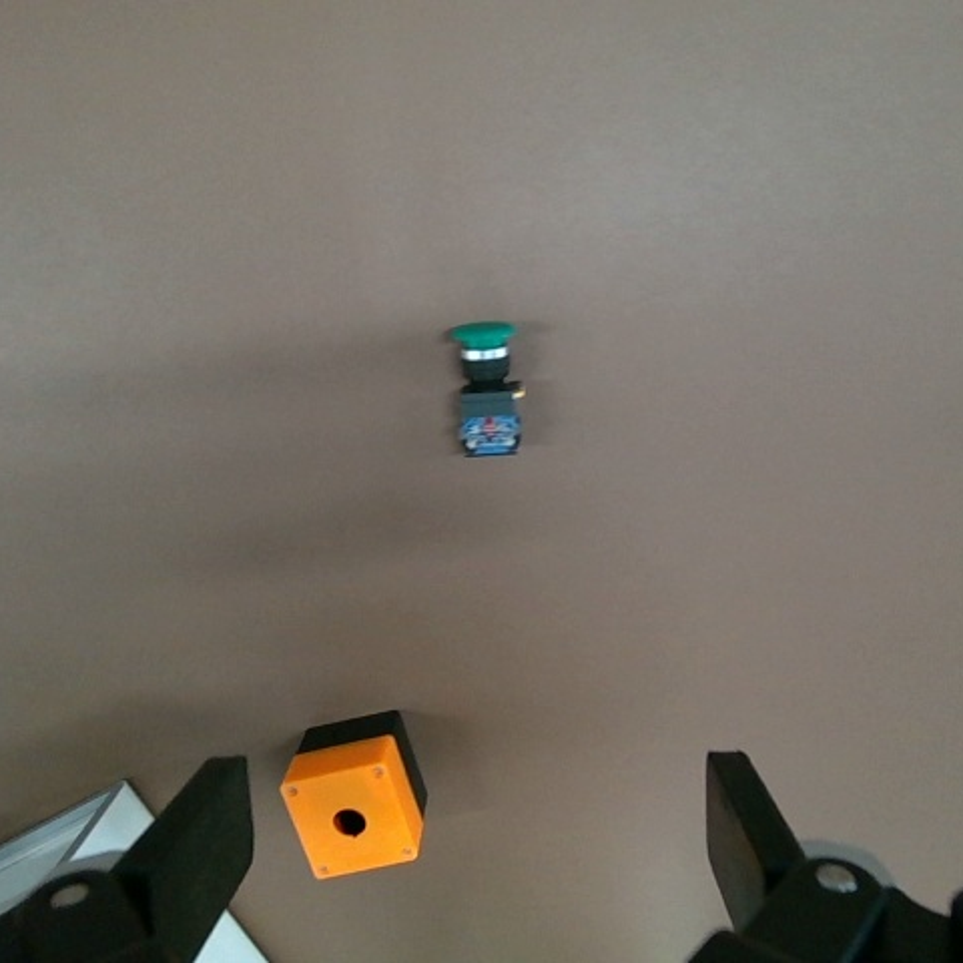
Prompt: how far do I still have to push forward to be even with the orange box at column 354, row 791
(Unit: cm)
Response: 32.2 cm

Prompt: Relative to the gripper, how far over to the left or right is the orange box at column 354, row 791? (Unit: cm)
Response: left 10.1 cm

